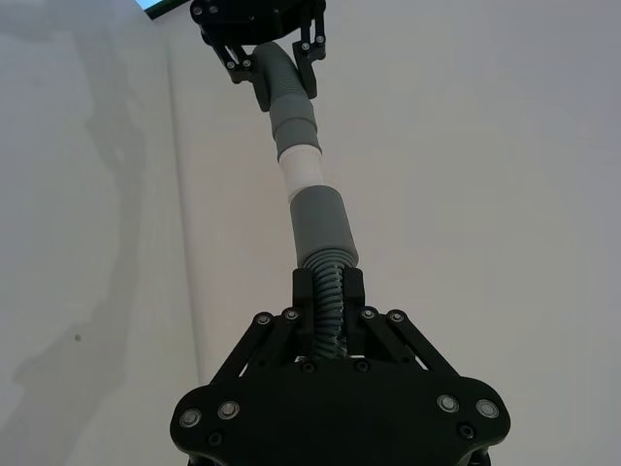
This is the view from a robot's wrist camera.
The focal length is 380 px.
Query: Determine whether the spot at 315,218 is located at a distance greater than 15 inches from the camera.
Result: No
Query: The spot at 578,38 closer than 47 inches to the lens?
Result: Yes
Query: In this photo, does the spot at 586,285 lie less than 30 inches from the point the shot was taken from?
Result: Yes
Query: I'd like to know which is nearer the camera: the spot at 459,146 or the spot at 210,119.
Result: The spot at 459,146
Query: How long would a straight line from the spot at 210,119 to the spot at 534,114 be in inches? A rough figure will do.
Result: 18 inches
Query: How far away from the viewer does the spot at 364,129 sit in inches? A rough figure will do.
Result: 21 inches
